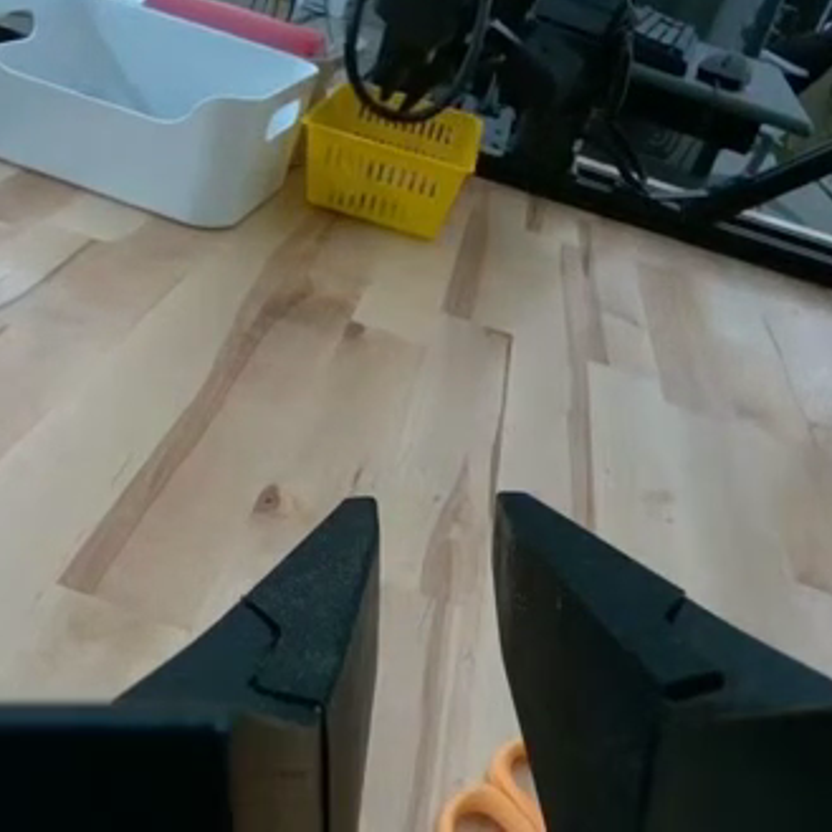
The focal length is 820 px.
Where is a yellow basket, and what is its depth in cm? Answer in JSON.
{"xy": [390, 170], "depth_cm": 52.2}
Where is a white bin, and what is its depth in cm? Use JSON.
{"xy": [142, 125], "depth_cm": 45.1}
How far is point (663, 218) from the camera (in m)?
0.695
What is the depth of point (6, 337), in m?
0.350
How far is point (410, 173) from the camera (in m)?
0.521
